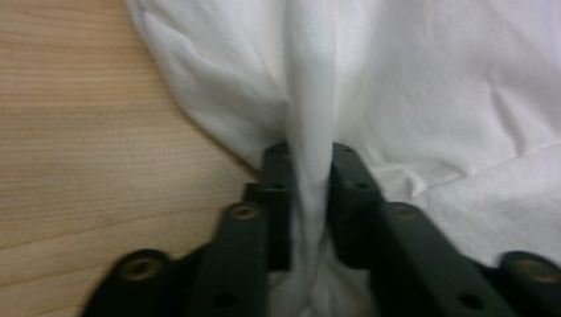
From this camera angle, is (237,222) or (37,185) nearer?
(237,222)

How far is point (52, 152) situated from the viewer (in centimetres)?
10.7

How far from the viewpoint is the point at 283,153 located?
0.10m

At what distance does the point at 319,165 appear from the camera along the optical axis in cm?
9.1

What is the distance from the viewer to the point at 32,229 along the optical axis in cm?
9.9

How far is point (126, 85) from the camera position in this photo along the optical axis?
124 mm

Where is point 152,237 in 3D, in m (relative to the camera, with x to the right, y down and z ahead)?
(-0.048, 0.029, 0.108)

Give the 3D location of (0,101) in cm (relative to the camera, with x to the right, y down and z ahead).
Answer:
(-10.7, -2.2, 10.9)

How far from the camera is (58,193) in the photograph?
0.342ft

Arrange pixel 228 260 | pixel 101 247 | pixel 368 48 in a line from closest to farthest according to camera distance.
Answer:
pixel 228 260 → pixel 101 247 → pixel 368 48

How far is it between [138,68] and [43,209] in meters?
0.07

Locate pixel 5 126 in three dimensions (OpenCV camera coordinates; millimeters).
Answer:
(-102, -12, 106)

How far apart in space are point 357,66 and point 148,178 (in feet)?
0.32

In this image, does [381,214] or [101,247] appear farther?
[101,247]

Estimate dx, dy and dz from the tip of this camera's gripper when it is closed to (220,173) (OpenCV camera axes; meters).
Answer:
(-0.031, -0.002, -0.012)

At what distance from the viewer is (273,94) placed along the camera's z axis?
0.331 feet

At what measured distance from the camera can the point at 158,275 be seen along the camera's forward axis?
56 mm

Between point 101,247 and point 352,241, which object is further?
point 101,247

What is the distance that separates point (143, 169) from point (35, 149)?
0.04 m

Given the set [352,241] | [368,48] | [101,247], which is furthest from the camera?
[368,48]

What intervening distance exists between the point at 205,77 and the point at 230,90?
10mm

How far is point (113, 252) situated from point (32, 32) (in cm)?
10.1

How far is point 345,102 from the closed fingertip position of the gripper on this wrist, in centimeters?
3.6

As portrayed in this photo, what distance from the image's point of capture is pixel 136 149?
116 millimetres

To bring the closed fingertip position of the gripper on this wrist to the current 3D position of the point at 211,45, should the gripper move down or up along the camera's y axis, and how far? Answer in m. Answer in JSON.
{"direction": "up", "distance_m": 0.049}

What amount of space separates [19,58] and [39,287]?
0.296 feet

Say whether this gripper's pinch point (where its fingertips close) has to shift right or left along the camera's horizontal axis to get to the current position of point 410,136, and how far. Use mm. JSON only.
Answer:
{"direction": "right", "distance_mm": 46}
